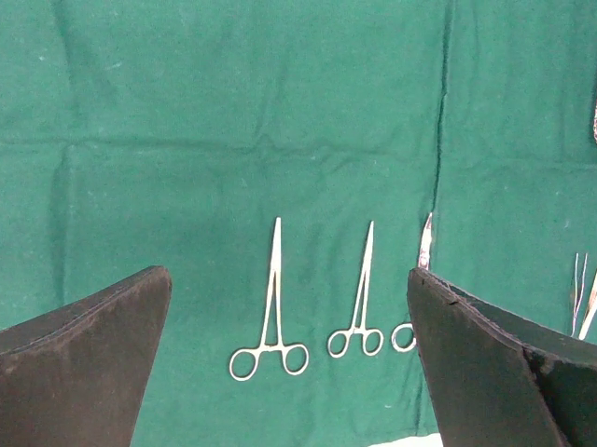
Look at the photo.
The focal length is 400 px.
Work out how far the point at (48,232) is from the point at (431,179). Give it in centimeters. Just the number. 31.3
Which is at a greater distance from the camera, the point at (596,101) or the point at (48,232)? point at (596,101)
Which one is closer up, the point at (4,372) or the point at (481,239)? point at (4,372)
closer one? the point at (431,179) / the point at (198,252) point at (198,252)
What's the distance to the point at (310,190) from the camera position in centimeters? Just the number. 33.4
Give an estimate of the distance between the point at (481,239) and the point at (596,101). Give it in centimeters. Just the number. 20.0
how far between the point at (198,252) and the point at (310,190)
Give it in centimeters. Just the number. 10.3
